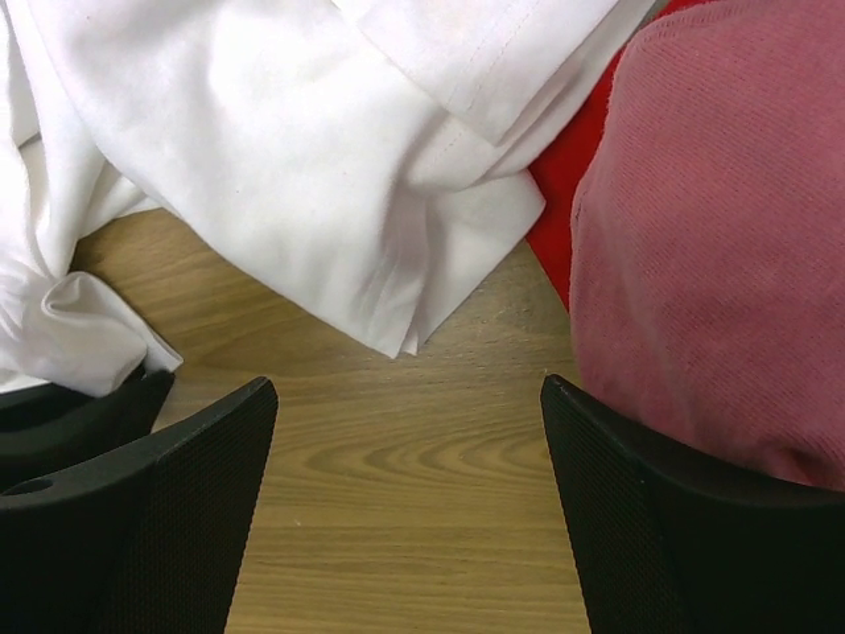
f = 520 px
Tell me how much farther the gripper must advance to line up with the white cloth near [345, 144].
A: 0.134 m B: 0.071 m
B
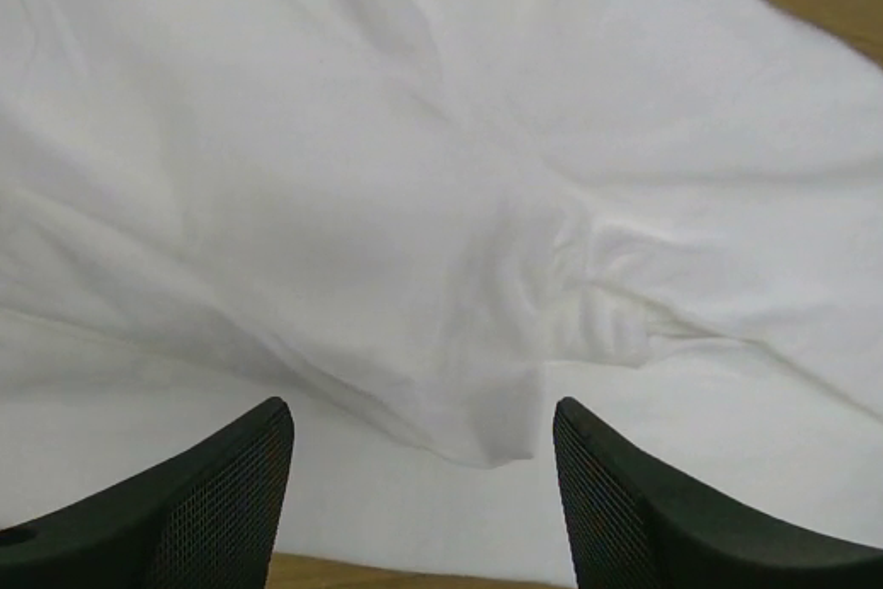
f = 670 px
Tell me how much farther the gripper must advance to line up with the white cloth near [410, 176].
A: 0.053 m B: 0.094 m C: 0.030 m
B
